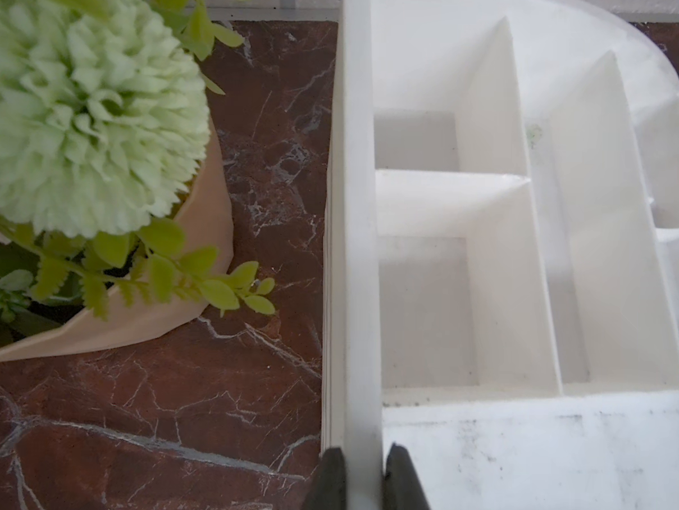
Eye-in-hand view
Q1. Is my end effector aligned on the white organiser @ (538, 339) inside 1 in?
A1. No.

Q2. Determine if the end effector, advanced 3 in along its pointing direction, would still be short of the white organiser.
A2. No.

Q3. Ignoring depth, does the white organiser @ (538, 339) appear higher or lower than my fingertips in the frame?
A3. Higher.

